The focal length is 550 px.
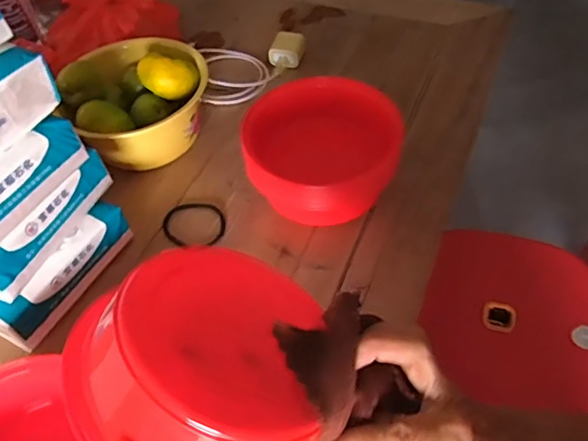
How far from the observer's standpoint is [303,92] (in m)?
0.626

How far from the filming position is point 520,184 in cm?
185.0

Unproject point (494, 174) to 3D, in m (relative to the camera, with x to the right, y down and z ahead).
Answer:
(0.685, -0.156, 1.854)

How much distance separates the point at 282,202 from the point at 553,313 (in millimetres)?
442

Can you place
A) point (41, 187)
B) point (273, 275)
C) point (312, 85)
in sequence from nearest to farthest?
point (273, 275)
point (41, 187)
point (312, 85)

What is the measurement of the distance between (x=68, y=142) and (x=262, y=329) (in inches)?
11.16

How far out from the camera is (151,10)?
0.771m

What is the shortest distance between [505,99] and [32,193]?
2010 mm

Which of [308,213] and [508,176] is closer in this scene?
[308,213]

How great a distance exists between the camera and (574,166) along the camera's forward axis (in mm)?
2046

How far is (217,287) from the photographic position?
0.331 meters

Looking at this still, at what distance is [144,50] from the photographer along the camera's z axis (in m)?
0.696

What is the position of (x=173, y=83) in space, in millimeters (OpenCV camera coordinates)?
(-143, -163, 648)

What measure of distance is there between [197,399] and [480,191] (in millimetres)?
1650

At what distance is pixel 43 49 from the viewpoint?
2.344 feet

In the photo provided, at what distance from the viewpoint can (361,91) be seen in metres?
0.617

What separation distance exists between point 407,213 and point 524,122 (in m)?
1.719

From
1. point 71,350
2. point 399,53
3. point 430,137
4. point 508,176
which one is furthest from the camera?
point 508,176

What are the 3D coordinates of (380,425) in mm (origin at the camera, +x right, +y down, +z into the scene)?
(49, 116, 308)

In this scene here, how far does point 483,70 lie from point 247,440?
67.2cm

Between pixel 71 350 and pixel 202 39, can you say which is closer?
pixel 71 350

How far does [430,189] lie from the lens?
2.179 feet

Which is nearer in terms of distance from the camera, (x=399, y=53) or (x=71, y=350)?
(x=71, y=350)
